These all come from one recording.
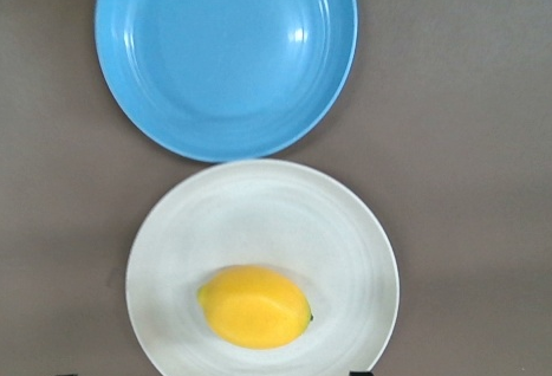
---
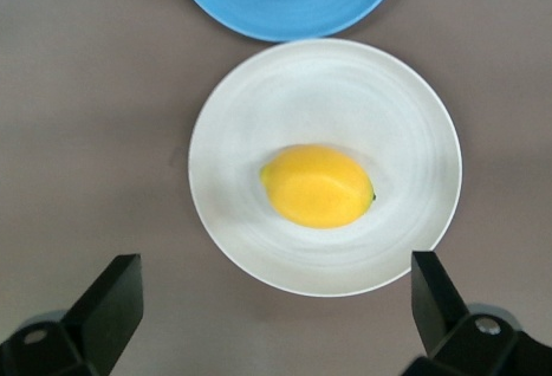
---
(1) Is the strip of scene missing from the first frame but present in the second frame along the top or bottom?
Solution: bottom
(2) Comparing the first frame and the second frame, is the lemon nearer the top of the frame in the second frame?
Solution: yes
